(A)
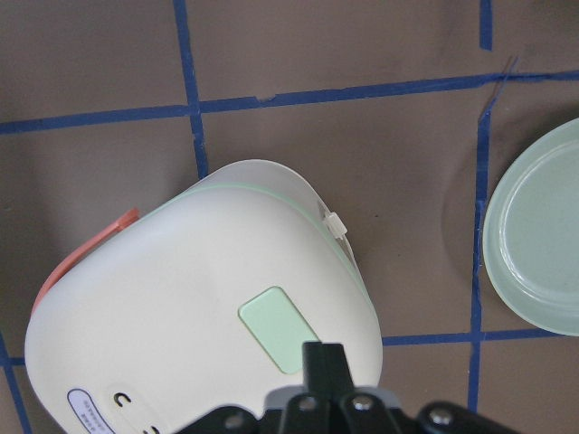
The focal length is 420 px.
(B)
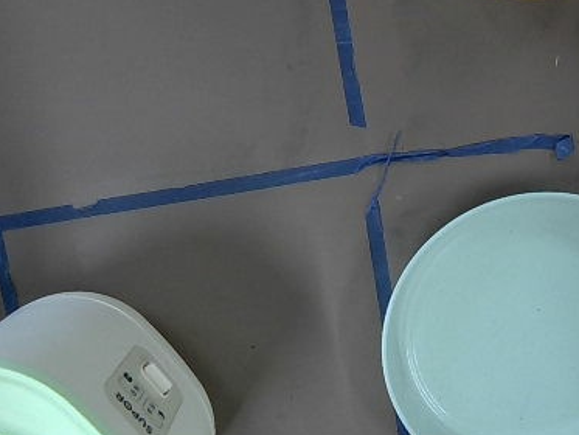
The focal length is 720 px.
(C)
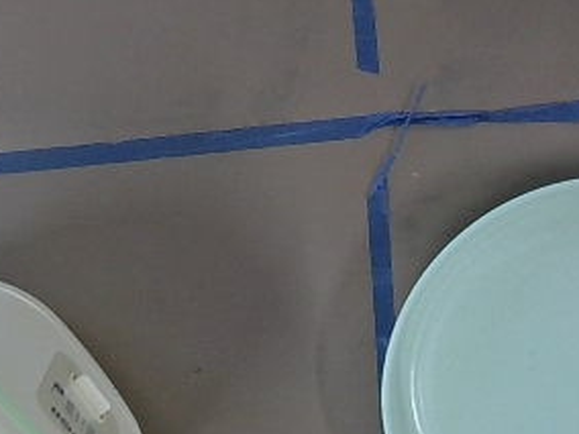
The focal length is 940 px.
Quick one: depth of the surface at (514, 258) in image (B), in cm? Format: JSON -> {"answer_cm": 45.1}
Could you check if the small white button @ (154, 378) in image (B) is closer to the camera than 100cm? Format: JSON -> {"answer": true}
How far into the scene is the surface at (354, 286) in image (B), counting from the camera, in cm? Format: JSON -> {"answer_cm": 47.3}
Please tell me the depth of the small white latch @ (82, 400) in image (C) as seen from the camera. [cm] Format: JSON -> {"answer_cm": 36.7}
